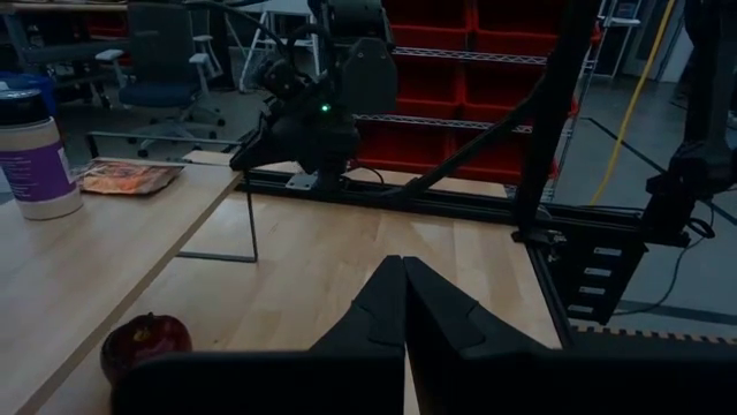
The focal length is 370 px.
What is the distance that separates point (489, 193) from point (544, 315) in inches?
13.34

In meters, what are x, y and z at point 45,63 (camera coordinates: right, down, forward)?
(-2.426, -1.101, 2.751)

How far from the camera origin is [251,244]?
0.599 m

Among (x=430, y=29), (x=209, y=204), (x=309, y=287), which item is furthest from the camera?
(x=430, y=29)

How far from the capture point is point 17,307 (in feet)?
0.856

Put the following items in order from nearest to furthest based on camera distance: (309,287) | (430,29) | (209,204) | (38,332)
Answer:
(38,332) < (209,204) < (309,287) < (430,29)

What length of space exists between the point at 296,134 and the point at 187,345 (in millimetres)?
252

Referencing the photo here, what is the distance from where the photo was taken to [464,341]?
61mm

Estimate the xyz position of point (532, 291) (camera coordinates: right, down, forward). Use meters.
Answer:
(0.239, 0.117, 0.550)

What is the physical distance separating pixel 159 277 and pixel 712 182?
0.815 m

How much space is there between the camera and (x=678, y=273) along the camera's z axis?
1884mm

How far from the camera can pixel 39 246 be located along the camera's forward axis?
0.320 m

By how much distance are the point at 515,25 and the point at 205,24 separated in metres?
2.570

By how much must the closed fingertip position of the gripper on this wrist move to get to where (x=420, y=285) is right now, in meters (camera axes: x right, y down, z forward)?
(0.001, -0.002, -0.024)

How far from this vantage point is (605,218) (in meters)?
0.668

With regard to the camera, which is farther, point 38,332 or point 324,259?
point 324,259

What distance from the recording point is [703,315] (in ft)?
5.302

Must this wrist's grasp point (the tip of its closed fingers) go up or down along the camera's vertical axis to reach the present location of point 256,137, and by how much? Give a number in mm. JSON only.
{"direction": "up", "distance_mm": 108}

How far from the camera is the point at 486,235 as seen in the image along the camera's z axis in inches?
26.40

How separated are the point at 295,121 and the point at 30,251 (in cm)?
27.3

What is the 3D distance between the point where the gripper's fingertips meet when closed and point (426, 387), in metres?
0.036

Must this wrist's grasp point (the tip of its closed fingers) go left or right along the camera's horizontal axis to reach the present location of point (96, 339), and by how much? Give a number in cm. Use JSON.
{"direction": "left", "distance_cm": 19.2}

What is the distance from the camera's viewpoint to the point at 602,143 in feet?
11.252

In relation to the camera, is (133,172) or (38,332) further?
(133,172)

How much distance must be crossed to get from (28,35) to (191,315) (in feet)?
11.423

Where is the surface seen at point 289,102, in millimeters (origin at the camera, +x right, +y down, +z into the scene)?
(-93, -126, 427)

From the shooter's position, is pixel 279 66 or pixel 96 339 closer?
pixel 96 339
